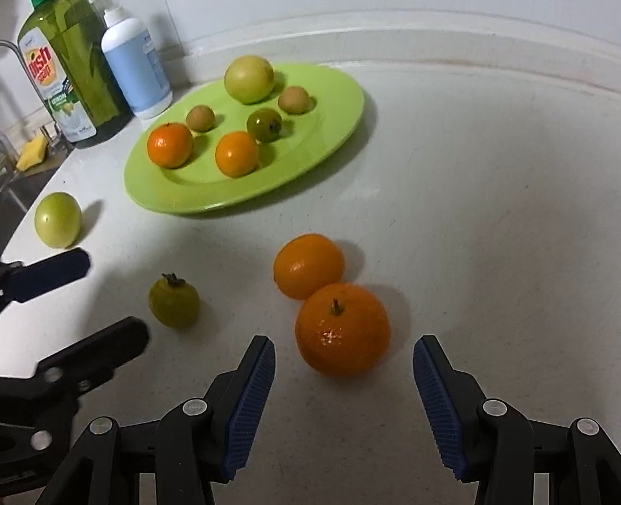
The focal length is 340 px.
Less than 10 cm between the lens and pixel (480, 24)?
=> no
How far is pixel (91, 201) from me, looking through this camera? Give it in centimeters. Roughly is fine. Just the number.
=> 29
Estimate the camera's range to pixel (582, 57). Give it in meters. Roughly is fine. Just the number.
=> 0.24
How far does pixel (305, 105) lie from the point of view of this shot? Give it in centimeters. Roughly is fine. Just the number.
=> 27
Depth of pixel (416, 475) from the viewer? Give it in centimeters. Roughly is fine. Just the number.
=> 11
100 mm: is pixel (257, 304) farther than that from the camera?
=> yes
